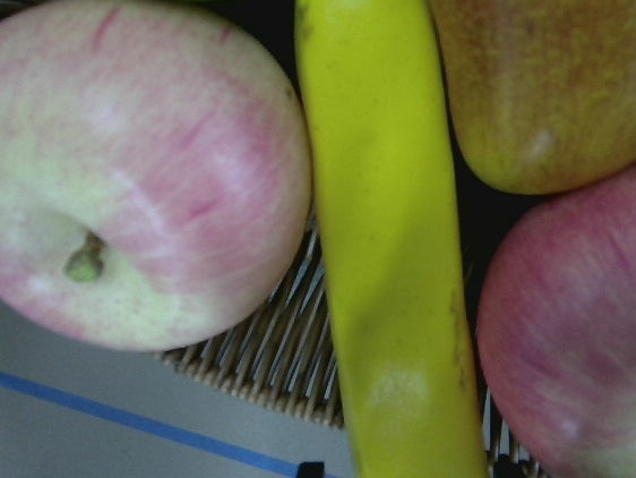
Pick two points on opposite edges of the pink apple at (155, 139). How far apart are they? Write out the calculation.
Physical span ≈ 7.5 cm
Opposite edges: (155, 2), (155, 350)
Span in the image = 350 - 2 = 348 px
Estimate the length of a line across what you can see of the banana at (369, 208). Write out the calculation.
Physical span ≈ 3.3 cm
Opposite edges: (318, 215), (455, 198)
Span in the image = sqrt((455 - 318)^2 + (215 - 198)^2) = 138 px
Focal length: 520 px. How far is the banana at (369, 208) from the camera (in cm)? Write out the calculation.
Distance = focal length * physical span / span in the image = 520 * 3.3 / 138 = 12.4 cm
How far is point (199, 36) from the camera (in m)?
0.102
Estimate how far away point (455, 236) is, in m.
0.128
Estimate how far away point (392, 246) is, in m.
0.122
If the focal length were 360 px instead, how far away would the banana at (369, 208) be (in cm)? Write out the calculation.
Distance = focal length * physical span / span in the image = 360 * 3.3 / 138 = 8.6 cm
